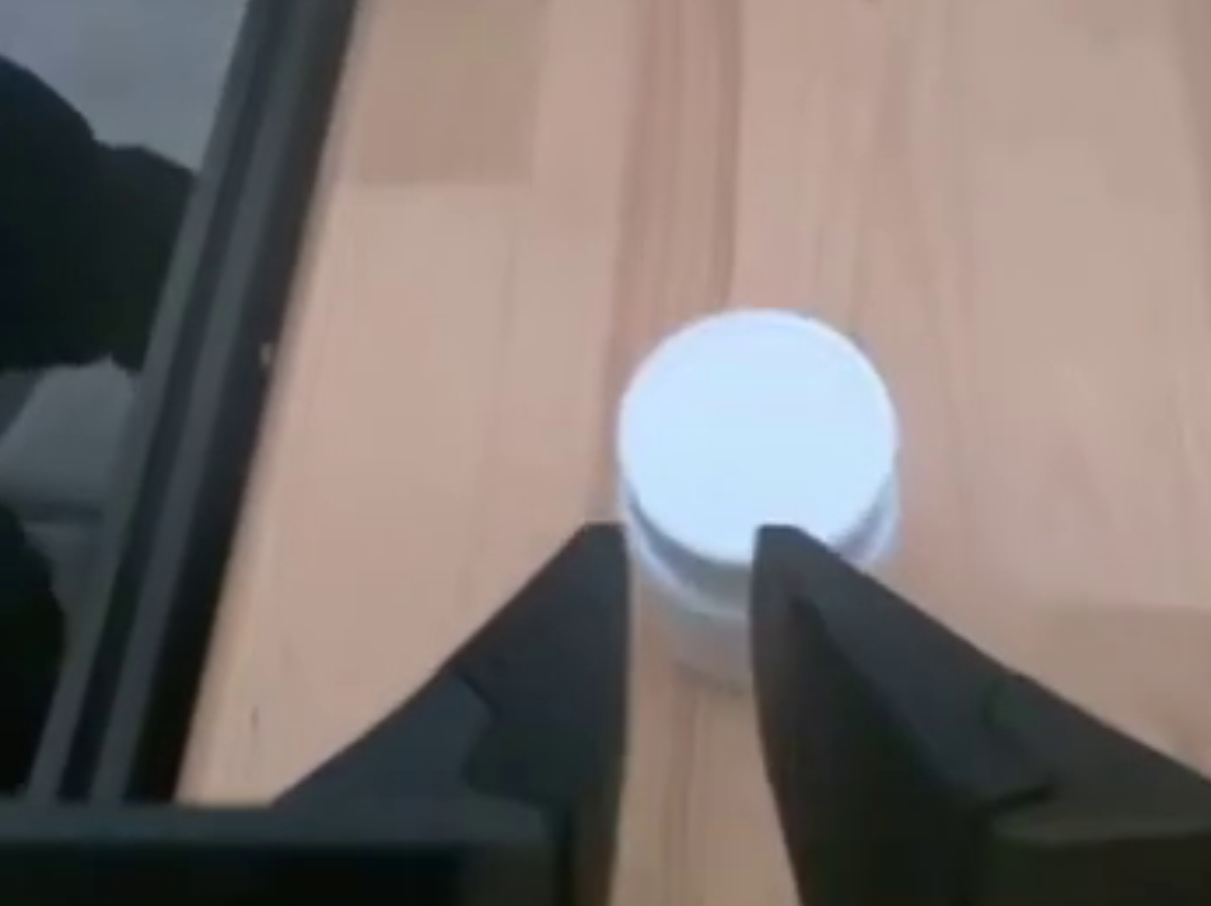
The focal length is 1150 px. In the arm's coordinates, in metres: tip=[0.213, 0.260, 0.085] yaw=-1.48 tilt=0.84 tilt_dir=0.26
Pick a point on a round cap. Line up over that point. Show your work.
Round cap: pixel (761, 411)
Going straight down, the gripper lands at: (750, 769)
Error right in the picture ≈ 0.008 m
Error up in the picture ≈ 0.032 m
Picture right, in the arm's axes = (cos(yaw), sin(yaw)) = (cos(-1.48), sin(-1.48)) = (0.091, -0.996)
Picture up, in the arm's axes = (-sin(yaw), cos(yaw)) = (0.996, 0.091)
Move = error right × picture right + error up × picture up = 0.008 × (0.091, -0.996) + 0.032 × (0.996, 0.091) = (0.033, -0.005) m
Target = tip + move = (0.213, 0.260) + (0.033, -0.005) = (0.246, 0.255) m
Distance to move = √(0.033² + (-0.005)²) = 0.033 m
Lined up before the move (within 0.02 m)? 0.033 ≥ 0.02, so no
